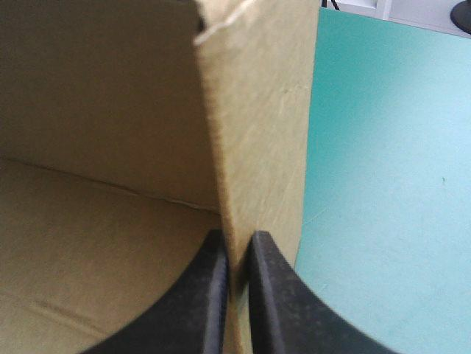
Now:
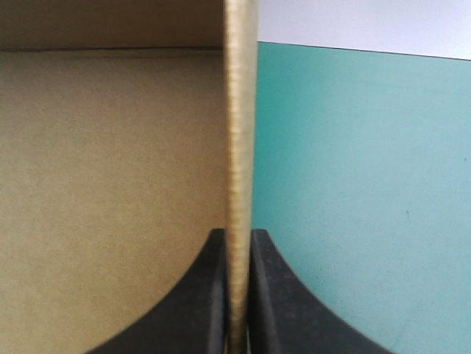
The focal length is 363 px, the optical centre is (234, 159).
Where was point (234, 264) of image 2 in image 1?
moved
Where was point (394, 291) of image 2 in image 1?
[401, 270]
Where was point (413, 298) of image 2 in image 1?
[431, 286]
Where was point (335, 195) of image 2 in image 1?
[349, 145]
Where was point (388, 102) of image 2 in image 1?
[445, 74]
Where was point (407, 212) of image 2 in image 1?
[444, 183]
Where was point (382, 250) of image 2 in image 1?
[397, 216]
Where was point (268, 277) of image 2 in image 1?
on the gripper
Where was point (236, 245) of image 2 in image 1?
moved
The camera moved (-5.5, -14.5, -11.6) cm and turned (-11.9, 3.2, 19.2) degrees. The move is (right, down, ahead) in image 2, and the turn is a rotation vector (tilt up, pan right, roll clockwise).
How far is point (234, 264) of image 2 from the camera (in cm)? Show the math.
In image 1: it moved, so can't triangulate
Depth ≈ 8.9 cm
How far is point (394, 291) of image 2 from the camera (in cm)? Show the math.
In image 1: (401, 270)
Lens distortion: small
Corrected for the turn = (401, 270) rotated by (11.9, -3.2, -19.2) degrees = (387, 137)
Disparity in y = 137 − 291 = -154 px
Pixels from centre = 137 − 159 = -22 px
Depth = (focal length × move down − pixels from centre × move ahead) / disparity = (363 × (-14.5) − (-22) × (-11.6)) / (-154) = (-5263.5 − 255.2) / (-154) = -5518.7 / (-154) = 35.8 cm
